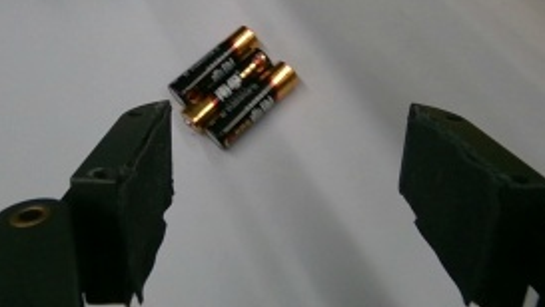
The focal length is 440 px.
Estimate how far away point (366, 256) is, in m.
0.17
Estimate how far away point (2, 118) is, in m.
0.22
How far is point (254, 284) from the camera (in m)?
0.17
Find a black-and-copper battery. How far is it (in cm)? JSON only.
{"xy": [212, 68], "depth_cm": 20.8}
